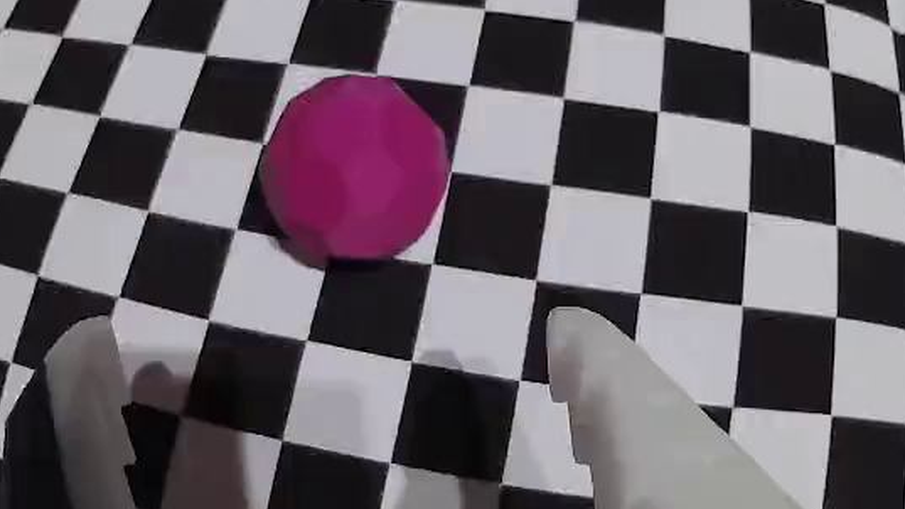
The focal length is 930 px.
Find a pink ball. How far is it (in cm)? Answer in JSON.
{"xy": [354, 172], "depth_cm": 15.2}
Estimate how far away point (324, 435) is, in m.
0.159
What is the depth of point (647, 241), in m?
0.177
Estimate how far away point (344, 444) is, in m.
0.158
